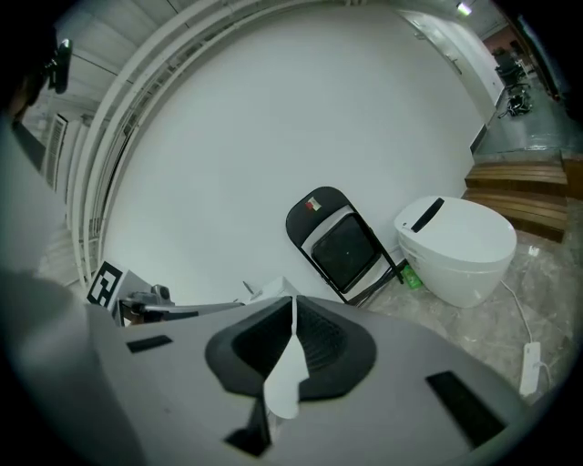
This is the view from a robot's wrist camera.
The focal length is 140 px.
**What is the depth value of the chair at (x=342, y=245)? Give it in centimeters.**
Its depth is about 86.5 cm.

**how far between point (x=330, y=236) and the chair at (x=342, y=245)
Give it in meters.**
approx 0.117 m

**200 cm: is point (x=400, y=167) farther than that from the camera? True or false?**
false

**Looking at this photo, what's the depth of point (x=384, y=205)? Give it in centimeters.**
Close to 89.5 cm.

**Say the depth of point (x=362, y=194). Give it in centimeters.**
It's 88.8 cm away.

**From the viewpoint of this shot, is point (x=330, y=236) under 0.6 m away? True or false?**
false

